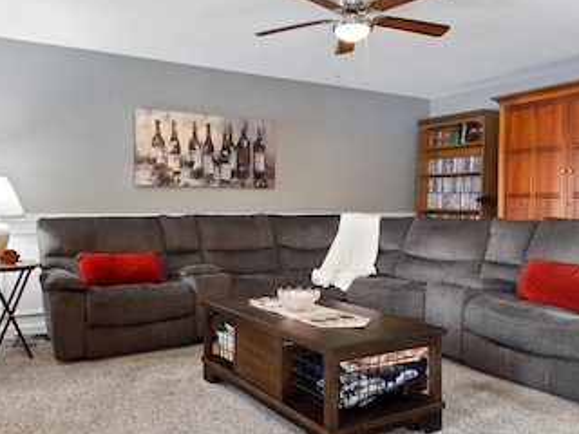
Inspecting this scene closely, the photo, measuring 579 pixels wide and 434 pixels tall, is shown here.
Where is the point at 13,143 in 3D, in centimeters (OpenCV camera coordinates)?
(-217, -58, 412)

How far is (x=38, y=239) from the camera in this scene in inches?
160

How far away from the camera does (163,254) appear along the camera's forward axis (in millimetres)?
4451

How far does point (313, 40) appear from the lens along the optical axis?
14.1 feet

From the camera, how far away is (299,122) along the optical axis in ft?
18.6

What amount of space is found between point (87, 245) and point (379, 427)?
8.77 ft

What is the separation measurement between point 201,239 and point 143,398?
2.02 m

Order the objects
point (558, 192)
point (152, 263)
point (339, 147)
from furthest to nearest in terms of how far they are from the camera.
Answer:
point (339, 147) > point (558, 192) > point (152, 263)

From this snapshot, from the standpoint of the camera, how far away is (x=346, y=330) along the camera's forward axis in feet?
8.20

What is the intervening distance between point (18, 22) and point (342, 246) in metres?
3.17

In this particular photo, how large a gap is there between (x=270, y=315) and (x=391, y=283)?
1.75 metres

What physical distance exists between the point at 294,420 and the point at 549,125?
3773 mm

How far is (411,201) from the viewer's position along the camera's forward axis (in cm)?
659

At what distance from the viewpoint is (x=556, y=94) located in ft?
16.0

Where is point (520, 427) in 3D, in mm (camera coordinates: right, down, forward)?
(1024, 945, 2620)

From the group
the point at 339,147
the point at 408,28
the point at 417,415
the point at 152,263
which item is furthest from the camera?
the point at 339,147

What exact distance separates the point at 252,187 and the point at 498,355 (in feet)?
9.16

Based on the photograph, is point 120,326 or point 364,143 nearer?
point 120,326

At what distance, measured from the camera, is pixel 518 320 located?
10.6 feet

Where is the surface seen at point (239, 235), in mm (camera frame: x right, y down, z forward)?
(-459, 164, 4868)

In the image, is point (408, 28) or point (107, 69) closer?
point (408, 28)

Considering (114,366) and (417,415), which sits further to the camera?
(114,366)

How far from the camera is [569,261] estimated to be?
3622 mm
